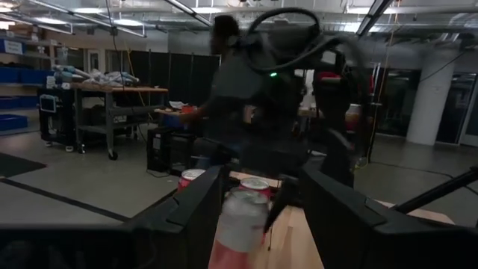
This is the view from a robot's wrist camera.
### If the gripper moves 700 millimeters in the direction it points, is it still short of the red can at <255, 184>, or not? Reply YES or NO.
NO

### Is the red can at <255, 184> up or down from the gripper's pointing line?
down

